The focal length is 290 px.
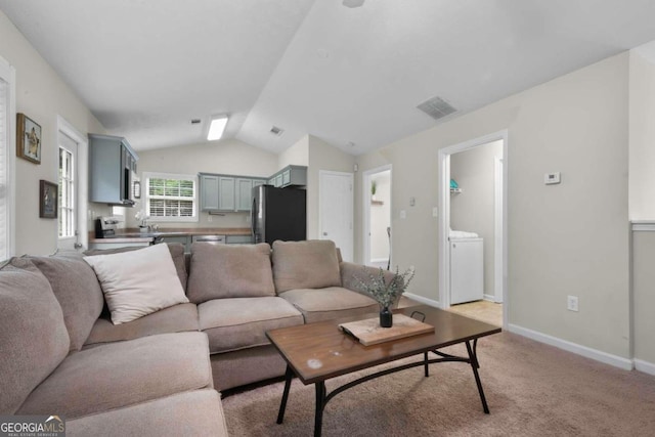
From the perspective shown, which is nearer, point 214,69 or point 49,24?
point 49,24

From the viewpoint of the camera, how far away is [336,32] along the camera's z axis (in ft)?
8.81

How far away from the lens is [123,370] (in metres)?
1.07

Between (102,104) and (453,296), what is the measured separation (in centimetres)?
473

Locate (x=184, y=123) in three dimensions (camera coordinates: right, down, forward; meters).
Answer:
(-2.23, -1.49, 4.54)

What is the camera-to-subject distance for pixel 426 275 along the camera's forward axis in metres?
3.80

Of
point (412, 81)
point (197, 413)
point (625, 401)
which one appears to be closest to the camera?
point (197, 413)

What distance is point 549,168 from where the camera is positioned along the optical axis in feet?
8.32

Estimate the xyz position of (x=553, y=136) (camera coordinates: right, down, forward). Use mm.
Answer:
(1944, -705, 2502)

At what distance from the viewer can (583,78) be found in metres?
2.30

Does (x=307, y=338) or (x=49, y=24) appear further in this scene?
(x=49, y=24)

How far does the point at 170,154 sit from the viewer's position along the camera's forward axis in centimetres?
585

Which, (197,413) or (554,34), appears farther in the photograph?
(554,34)

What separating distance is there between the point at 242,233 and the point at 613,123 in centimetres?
556

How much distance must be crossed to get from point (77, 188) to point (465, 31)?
4153 millimetres

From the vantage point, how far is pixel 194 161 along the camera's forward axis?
6012 mm

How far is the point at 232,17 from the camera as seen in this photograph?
234 centimetres

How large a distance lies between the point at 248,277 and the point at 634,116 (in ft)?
10.2

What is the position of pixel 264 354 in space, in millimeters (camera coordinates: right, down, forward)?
(-392, 847, 1807)

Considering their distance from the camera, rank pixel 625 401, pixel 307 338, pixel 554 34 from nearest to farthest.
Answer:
pixel 307 338, pixel 625 401, pixel 554 34

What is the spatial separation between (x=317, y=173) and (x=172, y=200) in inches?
123

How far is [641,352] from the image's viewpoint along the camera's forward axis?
2057 mm

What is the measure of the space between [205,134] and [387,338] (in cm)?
525
